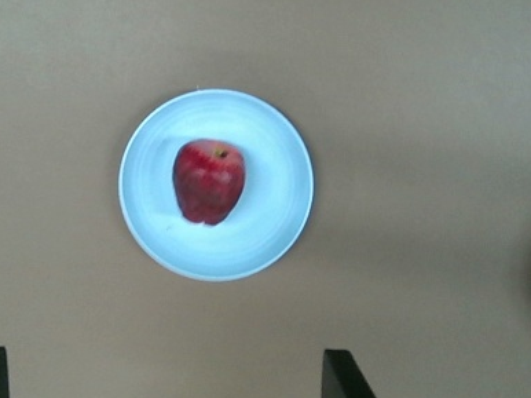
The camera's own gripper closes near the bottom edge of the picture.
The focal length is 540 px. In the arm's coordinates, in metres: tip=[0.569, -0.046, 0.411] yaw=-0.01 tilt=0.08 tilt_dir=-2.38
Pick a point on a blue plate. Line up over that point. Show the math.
Blue plate: pixel (273, 187)
Going straight down, the gripper lands at: (208, 194)
Error right in the picture ≈ 0.065 m
Error up in the picture ≈ -0.006 m
Picture right, in the arm's axes = (cos(yaw), sin(yaw)) = (cos(-0.01), sin(-0.01)) = (1.000, -0.010)
Picture up, in the arm's axes = (-sin(yaw), cos(yaw)) = (0.010, 1.000)
Move = error right * picture right + error up * picture up = 0.065 * (1.000, -0.010) + (-0.006) * (0.010, 1.000) = (0.065, -0.007) m
New position = tip + move = (0.569, -0.046) + (0.065, -0.007) = (0.634, -0.053) m
Distance to move = sqrt(0.065^2 + (-0.007)^2) = 0.065 m
Lined up already (within 0.02 m)? 0.065 >= 0.02, so no
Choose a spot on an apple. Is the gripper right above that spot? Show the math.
Apple: pixel (209, 182)
Going straight down, the gripper lands at: (208, 194)
Error right in the picture ≈ 0.002 m
Error up in the picture ≈ 0.012 m
Picture right, in the arm's axes = (cos(yaw), sin(yaw)) = (cos(-0.01), sin(-0.01)) = (1.000, -0.010)
Picture up, in the arm's axes = (-sin(yaw), cos(yaw)) = (0.010, 1.000)
Move = error right * picture right + error up * picture up = 0.002 * (1.000, -0.010) + 0.012 * (0.010, 1.000) = (0.002, 0.012) m
New position = tip + move = (0.569, -0.046) + (0.002, 0.012) = (0.571, -0.034) m
Distance to move = sqrt(0.002^2 + 0.012^2) = 0.012 m
Lined up (within 0.02 m)? 0.012 < 0.02, so yes
